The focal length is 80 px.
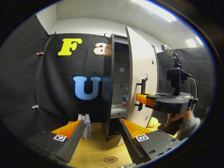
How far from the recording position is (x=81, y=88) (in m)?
0.77

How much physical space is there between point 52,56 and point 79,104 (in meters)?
0.75

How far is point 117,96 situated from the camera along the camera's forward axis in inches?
28.50

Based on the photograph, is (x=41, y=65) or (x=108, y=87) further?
(x=41, y=65)

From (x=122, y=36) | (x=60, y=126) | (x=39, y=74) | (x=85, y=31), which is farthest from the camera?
(x=85, y=31)

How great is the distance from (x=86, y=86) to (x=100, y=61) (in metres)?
0.39

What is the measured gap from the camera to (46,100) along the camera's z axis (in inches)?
23.65

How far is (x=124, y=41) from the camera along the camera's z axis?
46.7 cm

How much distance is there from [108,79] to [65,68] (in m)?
0.56

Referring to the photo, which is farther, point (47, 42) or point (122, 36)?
point (47, 42)

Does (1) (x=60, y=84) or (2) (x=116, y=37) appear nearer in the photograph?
(2) (x=116, y=37)

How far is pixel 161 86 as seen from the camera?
113.6 cm

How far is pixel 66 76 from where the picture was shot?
2.330 feet

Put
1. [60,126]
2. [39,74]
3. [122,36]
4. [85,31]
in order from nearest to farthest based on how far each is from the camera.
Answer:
[122,36]
[39,74]
[60,126]
[85,31]

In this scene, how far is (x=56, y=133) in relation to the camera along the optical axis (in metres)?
0.07

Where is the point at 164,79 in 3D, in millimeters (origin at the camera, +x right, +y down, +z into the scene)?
(953, -95, 1105)

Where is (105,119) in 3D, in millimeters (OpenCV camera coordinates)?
(-44, 305, 508)

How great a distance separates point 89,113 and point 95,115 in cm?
7.3

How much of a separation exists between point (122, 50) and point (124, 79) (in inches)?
12.62

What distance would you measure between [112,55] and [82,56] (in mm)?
539

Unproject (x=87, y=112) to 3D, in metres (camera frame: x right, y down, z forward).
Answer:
(-0.287, 0.389, 0.801)

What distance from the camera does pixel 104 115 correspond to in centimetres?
54.6

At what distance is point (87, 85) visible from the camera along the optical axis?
0.80 meters
